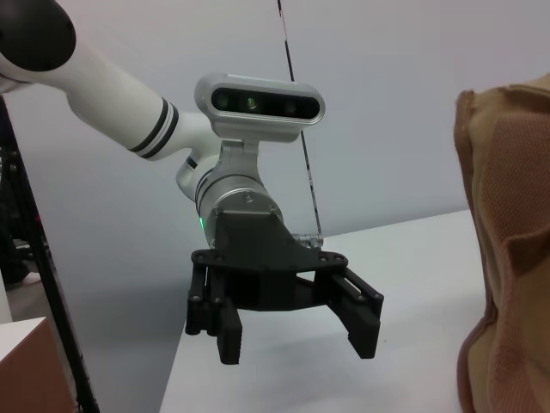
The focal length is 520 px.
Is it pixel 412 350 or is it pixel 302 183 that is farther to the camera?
pixel 302 183

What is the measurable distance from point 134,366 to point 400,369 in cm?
59.5

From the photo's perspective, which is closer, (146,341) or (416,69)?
(416,69)

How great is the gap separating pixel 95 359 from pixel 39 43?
62.2 cm

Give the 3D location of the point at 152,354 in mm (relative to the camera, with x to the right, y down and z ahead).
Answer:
(-218, 249, 890)

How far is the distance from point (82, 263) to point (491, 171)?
74.9 centimetres

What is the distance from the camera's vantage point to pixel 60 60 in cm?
43.2

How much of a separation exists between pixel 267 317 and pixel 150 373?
0.413 m

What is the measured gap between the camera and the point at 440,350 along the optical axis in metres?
0.448

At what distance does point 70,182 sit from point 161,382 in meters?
0.371

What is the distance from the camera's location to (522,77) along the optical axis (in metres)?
0.784

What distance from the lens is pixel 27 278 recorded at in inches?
118.81

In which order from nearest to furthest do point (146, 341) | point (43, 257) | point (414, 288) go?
point (414, 288) → point (146, 341) → point (43, 257)

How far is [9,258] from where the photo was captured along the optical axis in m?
2.917

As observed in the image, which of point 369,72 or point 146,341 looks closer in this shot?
point 369,72

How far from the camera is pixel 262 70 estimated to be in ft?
2.535

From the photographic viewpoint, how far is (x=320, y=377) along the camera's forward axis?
1.467 feet

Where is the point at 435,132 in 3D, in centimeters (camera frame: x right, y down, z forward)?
(23.5, -11.5, 79.8)

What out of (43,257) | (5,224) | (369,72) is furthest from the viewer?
(5,224)

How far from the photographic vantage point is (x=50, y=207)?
0.826 m

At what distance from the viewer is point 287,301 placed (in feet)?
1.047

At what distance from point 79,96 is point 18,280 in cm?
287.9

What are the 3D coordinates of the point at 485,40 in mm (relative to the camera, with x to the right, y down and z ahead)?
(299, -245, 771)
